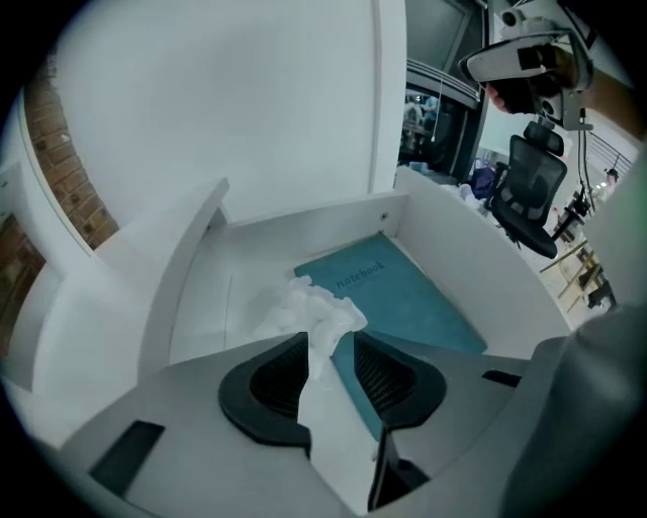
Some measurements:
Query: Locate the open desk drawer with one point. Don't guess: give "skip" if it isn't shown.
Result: (445, 238)
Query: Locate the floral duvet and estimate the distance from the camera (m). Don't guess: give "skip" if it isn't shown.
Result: skip
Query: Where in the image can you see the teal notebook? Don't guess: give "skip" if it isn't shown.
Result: (395, 294)
